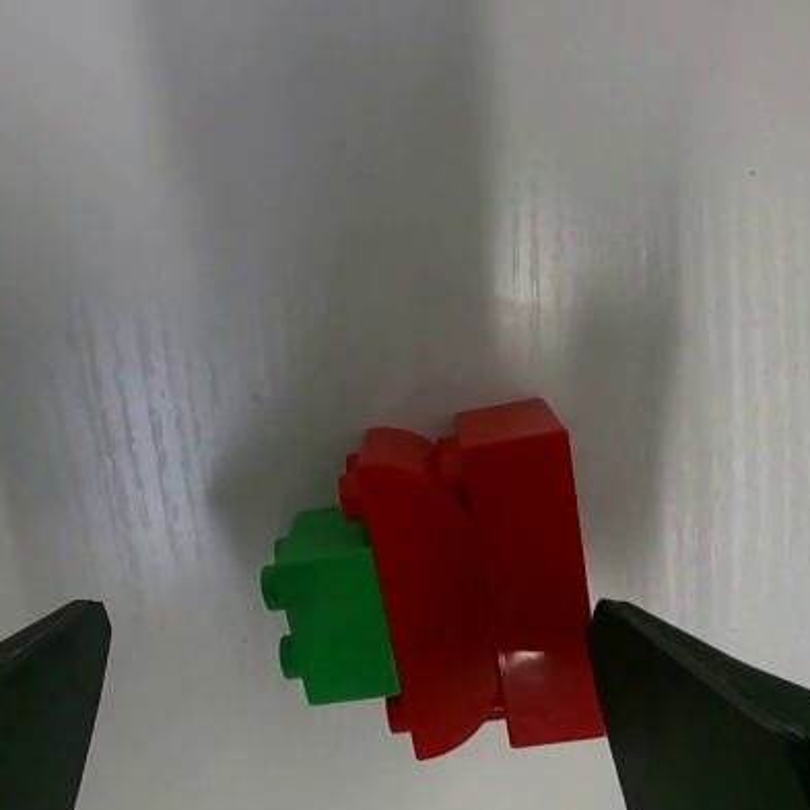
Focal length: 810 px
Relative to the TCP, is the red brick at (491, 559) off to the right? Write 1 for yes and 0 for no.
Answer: 1
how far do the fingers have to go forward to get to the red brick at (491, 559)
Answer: Roughly 0.9 centimetres.
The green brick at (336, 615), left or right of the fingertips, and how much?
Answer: 0.2 centimetres left.
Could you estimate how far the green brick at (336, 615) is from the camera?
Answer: Roughly 15.6 centimetres.
